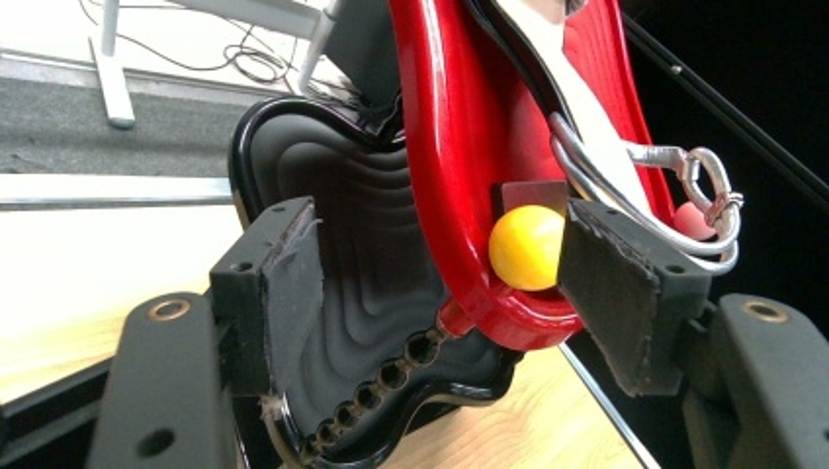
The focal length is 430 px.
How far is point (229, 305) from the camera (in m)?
0.074
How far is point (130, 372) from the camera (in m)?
0.057
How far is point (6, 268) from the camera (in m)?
0.361
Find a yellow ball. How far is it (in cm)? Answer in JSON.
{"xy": [528, 231], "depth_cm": 15.3}
